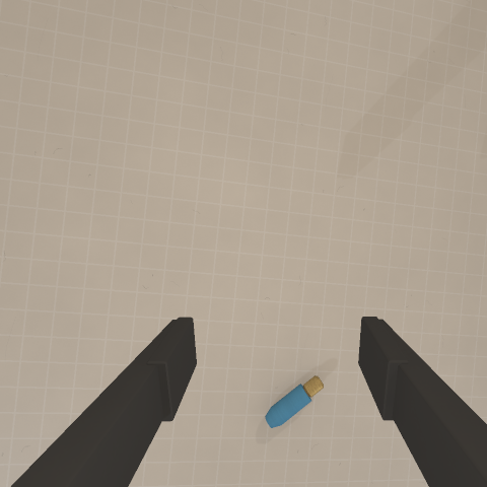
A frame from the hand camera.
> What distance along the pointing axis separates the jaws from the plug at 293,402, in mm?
58 millimetres.
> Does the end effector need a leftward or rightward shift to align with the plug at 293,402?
Right.
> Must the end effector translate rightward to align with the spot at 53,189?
No.
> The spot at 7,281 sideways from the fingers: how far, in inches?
7.2 inches to the left.
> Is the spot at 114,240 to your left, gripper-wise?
Yes.
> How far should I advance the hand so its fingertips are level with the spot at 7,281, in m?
0.064 metres.
